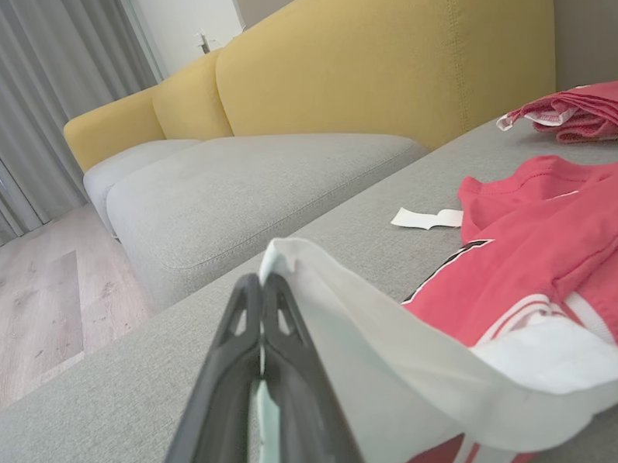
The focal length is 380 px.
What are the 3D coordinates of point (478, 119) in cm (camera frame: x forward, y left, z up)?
(74.9, -30.9, 20.6)

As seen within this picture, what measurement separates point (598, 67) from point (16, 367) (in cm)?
166.1

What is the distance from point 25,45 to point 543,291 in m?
3.710

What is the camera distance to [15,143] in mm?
2773

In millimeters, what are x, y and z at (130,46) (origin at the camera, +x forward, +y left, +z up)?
(3125, 1515, 1578)

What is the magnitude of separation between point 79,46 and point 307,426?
3.732 meters

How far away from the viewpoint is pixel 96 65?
301.1cm

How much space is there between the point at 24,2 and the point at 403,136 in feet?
10.985

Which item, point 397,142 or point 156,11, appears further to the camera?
point 156,11

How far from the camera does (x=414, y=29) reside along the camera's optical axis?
71.7 centimetres

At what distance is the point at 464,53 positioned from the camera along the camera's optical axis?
2.292 ft

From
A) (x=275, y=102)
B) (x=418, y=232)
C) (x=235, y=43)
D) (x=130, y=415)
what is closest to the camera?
(x=130, y=415)

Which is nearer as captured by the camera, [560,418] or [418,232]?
[560,418]

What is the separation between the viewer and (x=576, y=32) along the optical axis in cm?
79.6

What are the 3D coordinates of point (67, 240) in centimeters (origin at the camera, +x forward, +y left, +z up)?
(222.1, 152.0, -5.3)

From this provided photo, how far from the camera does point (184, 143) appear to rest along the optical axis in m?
1.720

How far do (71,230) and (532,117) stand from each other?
273.1 centimetres

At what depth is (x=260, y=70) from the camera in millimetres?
1207

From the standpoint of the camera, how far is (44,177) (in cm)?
292.4

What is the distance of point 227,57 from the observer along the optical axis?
54.93 inches

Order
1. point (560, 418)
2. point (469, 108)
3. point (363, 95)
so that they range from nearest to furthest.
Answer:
1. point (560, 418)
2. point (469, 108)
3. point (363, 95)

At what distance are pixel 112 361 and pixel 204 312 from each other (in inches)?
3.64

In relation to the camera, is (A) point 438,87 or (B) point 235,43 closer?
(A) point 438,87
